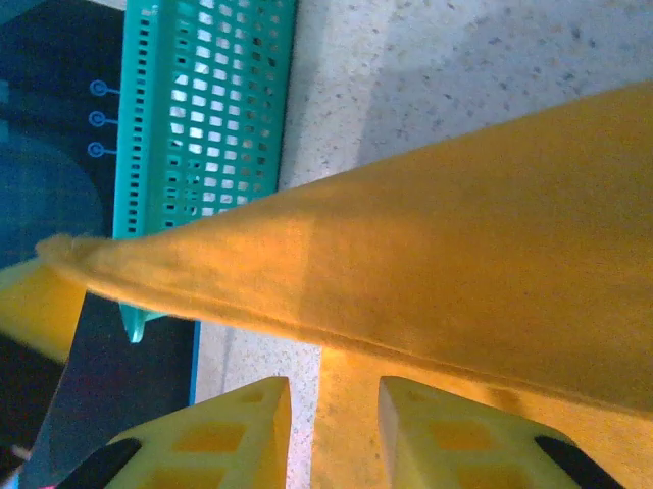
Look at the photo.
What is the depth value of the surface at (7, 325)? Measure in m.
0.13
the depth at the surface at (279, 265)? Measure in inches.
5
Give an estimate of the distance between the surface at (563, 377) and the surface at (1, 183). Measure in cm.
57
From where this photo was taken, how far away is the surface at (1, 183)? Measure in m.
0.45
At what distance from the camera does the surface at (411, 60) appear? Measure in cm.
20
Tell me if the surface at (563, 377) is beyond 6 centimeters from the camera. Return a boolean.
True
